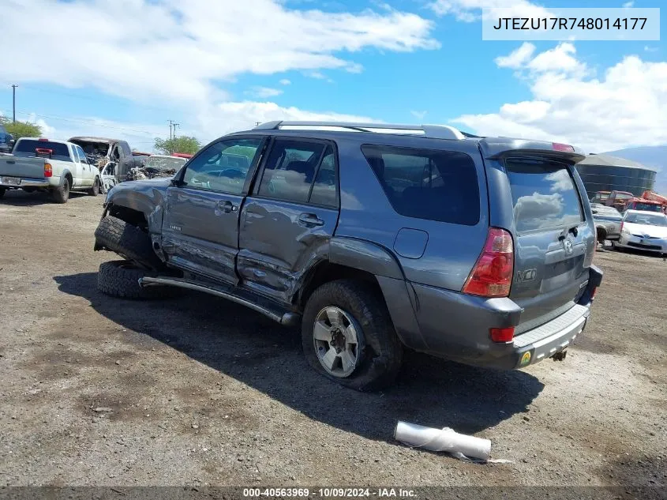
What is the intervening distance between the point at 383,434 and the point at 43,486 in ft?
6.13

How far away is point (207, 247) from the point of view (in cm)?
488

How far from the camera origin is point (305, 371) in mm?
4180

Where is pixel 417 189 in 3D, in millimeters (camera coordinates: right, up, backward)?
(562, 399, -3568)

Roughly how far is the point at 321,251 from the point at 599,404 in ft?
7.90

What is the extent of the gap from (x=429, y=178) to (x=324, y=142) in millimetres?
1007

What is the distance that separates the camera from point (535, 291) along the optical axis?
349 centimetres

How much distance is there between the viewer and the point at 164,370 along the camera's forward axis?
3994mm

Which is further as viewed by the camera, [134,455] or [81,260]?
[81,260]

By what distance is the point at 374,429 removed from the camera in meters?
3.38

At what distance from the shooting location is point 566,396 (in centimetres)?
418

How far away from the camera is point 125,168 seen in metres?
20.8

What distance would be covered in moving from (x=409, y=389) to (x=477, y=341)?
3.13 ft

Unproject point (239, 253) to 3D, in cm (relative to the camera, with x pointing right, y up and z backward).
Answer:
(-80, -3, -455)

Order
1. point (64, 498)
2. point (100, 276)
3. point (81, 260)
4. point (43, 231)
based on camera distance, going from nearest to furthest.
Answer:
point (64, 498)
point (100, 276)
point (81, 260)
point (43, 231)

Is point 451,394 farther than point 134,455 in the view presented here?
Yes

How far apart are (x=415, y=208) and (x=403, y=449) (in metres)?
1.50

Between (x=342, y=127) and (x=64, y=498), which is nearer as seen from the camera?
(x=64, y=498)

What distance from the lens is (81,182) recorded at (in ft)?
51.6

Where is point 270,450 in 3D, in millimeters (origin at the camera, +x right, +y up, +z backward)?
(-360, -1144, -3061)

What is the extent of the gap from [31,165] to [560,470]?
44.8 feet

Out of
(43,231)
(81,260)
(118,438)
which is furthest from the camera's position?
(43,231)

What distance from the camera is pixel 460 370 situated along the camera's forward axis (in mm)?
4492
